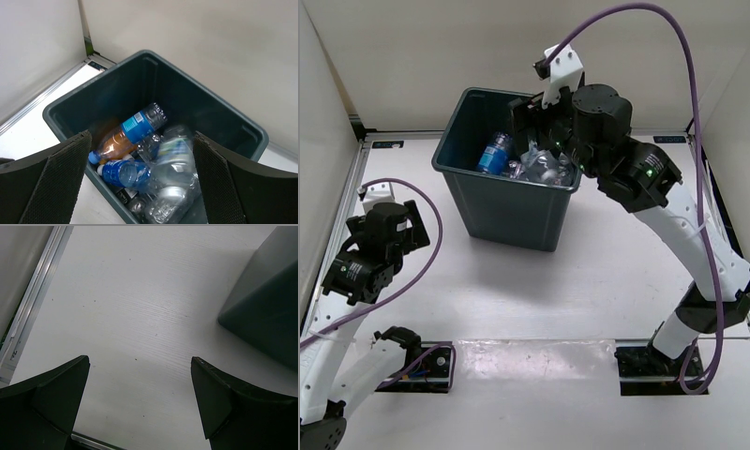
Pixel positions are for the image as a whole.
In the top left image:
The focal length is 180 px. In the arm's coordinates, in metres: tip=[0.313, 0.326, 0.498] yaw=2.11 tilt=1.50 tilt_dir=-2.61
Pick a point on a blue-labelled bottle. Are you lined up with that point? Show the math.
Blue-labelled bottle: pixel (138, 122)
Spot straight below the gripper: (139, 206)
Offset right in the image ≈ -0.008 m
Offset up in the image ≈ 0.164 m
Image right, in the arm's axes = (cos(yaw), sin(yaw)) = (cos(2.11), sin(2.11)) = (-0.513, 0.858)
Image up, in the arm's axes = (-sin(yaw), cos(yaw)) = (-0.858, -0.513)
Move = offset right × image right + offset up × image up = -0.008 × (-0.513, 0.858) + 0.164 × (-0.858, -0.513) = (-0.137, -0.091) m
Goal = tip + move = (0.313, 0.326) + (-0.137, -0.091) = (0.176, 0.235) m
Length of the move = √((-0.137)² + (-0.091)²) = 0.164 m
Lined up (within 0.02 m)? 0.164 ≥ 0.02, so no
